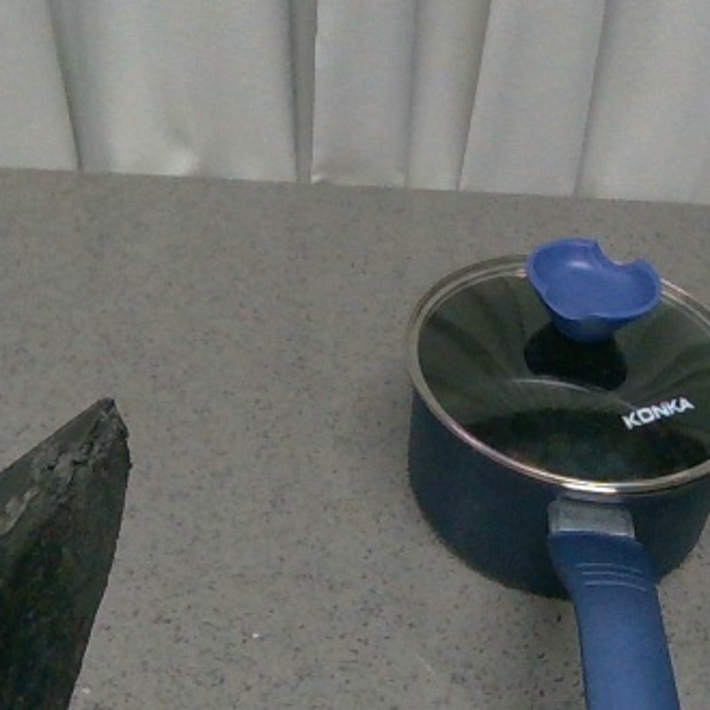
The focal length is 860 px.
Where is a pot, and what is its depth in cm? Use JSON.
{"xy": [575, 488], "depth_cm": 35.0}
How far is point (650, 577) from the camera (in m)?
0.318
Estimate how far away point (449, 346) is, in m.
0.428
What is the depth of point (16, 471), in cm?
8.3
